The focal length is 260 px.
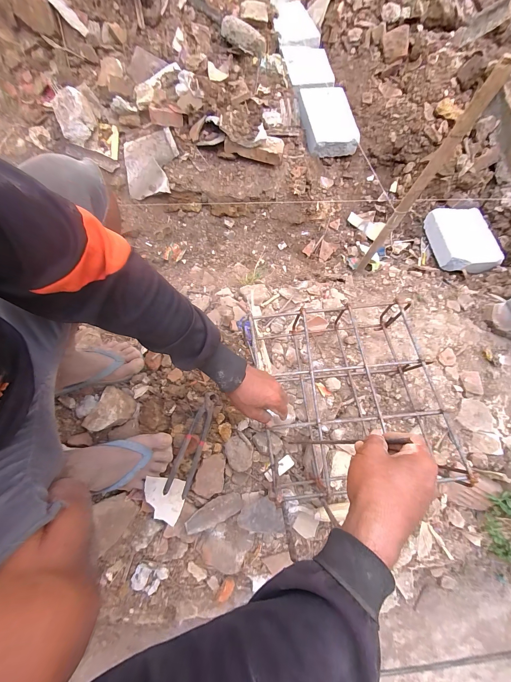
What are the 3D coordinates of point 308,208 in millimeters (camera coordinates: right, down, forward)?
(222, -550, 1084)

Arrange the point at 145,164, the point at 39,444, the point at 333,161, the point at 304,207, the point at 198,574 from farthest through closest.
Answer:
the point at 333,161 → the point at 304,207 → the point at 145,164 → the point at 198,574 → the point at 39,444

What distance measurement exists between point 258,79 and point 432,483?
149.0cm

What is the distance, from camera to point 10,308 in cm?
36.1

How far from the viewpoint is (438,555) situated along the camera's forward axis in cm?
63.2

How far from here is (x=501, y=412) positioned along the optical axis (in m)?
0.697

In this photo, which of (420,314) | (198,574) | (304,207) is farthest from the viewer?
(304,207)

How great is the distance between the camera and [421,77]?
46.16 inches

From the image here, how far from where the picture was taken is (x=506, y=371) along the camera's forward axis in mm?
723

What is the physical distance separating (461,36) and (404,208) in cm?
115.8

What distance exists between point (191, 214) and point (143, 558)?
1132mm

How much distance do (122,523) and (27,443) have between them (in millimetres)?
397

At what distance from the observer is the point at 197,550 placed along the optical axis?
585mm

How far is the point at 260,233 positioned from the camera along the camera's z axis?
1.098 meters

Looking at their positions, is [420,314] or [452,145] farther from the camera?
[420,314]

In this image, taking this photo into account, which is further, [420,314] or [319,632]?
[420,314]

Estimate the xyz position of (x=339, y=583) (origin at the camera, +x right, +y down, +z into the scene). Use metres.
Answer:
(0.061, 0.176, 0.189)

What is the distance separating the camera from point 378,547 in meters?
0.201

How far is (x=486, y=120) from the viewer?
1.118 meters

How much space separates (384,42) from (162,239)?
1380mm

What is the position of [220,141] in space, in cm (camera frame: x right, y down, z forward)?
(-13.0, -73.1, 95.4)

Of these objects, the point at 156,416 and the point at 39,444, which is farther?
the point at 156,416

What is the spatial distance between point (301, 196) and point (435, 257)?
0.613 m
